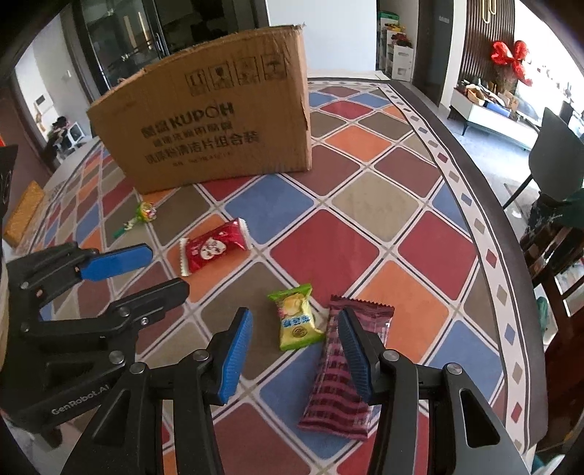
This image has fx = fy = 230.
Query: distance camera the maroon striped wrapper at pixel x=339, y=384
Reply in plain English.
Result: Its depth is about 0.120 m.
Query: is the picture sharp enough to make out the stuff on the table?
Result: yes, the things on the table are clear and evenly lit.
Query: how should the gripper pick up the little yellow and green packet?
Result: pinch it gently so it doesn't get crushed
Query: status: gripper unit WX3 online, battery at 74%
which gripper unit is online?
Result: unit WX3
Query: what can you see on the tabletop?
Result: there's a cardboard box, a lollipop and a few small snack packets on a colourful tiled pattern.
